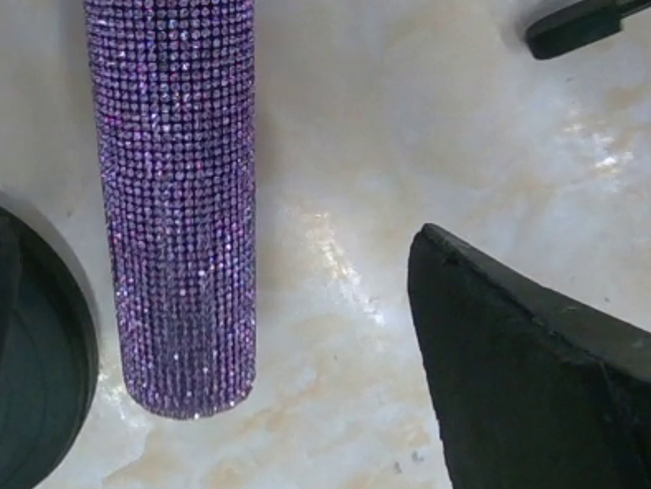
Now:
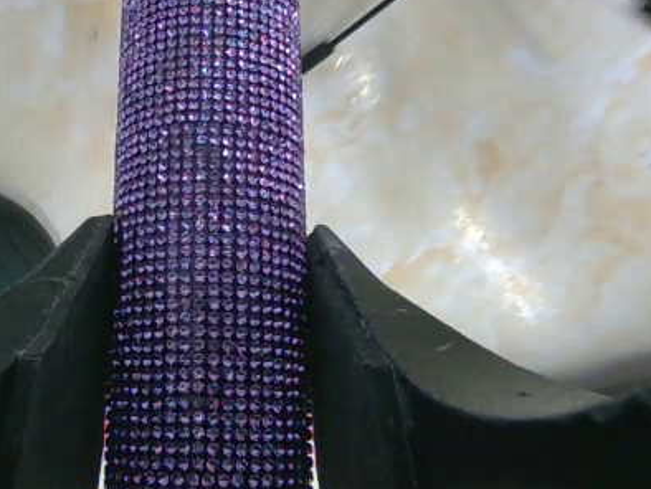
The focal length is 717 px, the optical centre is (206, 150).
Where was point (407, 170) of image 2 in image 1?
out of view
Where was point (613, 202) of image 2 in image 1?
out of view
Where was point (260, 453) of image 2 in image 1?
moved
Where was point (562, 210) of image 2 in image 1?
out of view
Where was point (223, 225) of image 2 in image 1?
moved
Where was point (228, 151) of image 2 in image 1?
moved
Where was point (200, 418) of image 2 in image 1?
moved
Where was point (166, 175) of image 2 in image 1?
moved
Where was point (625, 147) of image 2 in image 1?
out of view
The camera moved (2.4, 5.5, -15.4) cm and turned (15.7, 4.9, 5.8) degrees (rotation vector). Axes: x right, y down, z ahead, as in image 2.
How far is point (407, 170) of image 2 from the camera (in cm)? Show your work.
Match in image 1: out of view, so can't triangulate
Depth by eye ≈ 35.3 cm
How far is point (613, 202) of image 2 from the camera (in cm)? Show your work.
Match in image 1: out of view, so can't triangulate
Depth by eye ≈ 36.0 cm
